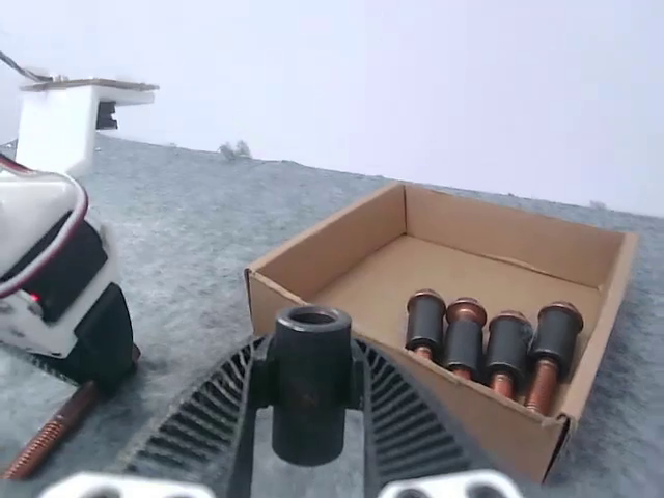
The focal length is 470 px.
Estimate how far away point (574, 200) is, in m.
0.417
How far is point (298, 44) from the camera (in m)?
0.460
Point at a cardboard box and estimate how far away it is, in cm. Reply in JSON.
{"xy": [407, 239], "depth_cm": 34.5}
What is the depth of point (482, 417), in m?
0.175
